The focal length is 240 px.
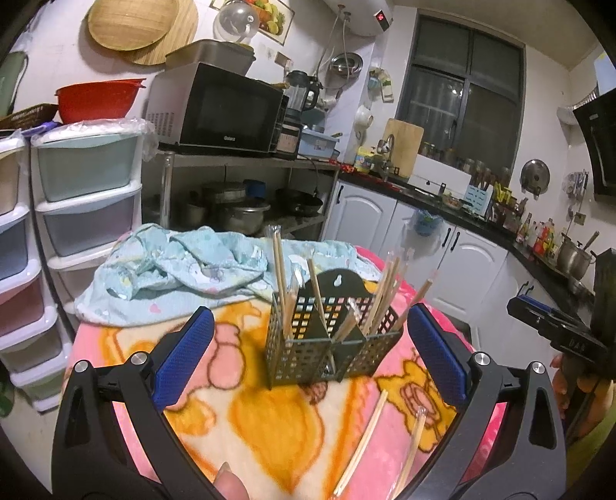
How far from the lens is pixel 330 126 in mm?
1719

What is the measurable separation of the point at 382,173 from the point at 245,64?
1383 millimetres

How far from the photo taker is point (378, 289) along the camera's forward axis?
0.353 metres

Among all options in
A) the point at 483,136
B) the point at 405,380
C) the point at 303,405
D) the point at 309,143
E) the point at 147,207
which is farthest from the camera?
the point at 483,136

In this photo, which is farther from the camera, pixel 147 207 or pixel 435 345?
pixel 147 207

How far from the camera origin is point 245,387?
0.276 m

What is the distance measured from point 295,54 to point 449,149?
1423 mm

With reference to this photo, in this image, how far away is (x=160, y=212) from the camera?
0.583m

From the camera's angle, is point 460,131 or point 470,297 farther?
point 460,131

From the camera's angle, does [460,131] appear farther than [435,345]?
Yes

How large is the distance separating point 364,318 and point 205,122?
0.666 meters

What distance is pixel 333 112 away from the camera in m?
1.673

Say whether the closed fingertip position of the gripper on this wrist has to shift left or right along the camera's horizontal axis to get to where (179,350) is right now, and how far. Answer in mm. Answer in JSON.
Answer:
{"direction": "left", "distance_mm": 51}

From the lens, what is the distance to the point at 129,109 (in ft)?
1.486

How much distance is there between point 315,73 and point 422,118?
3.496ft

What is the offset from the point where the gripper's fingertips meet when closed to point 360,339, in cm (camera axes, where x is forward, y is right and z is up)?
(15.5, 6.9, -8.7)

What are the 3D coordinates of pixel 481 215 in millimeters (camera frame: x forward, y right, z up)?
(1541, 1408, 247)

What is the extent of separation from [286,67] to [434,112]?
140.2 centimetres

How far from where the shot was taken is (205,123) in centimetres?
59.5

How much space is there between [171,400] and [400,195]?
59.08 inches

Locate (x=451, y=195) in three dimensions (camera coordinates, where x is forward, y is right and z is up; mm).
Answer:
(1619, 1150, 403)

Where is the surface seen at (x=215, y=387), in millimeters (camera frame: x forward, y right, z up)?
(262, -124, -192)

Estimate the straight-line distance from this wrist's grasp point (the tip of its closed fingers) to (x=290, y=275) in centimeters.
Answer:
38.4

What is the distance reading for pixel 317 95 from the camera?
3.273 feet

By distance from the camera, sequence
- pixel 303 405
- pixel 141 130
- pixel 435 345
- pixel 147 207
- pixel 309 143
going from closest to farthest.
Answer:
1. pixel 435 345
2. pixel 303 405
3. pixel 141 130
4. pixel 147 207
5. pixel 309 143

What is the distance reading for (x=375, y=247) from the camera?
154.7 centimetres

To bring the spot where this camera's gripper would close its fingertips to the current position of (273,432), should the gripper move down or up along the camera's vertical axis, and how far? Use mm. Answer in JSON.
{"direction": "down", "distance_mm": 196}
